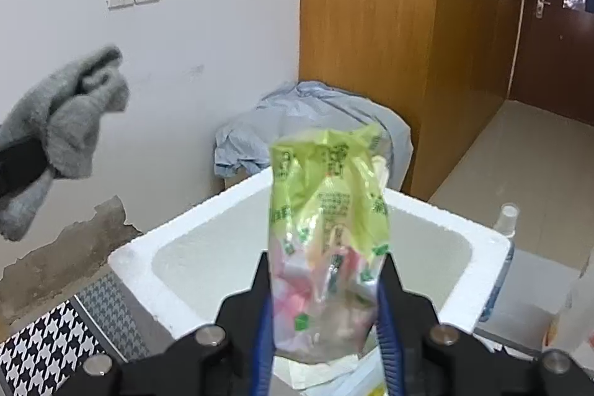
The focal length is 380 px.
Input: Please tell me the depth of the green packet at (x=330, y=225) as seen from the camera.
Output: Looks like 10.7 cm.
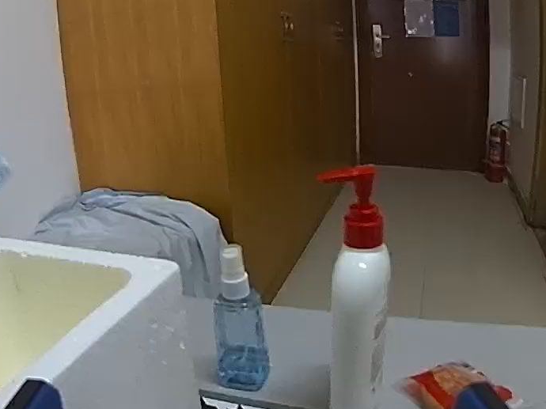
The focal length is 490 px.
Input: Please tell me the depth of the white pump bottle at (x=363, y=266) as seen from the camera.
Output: Looks like 31.3 cm.
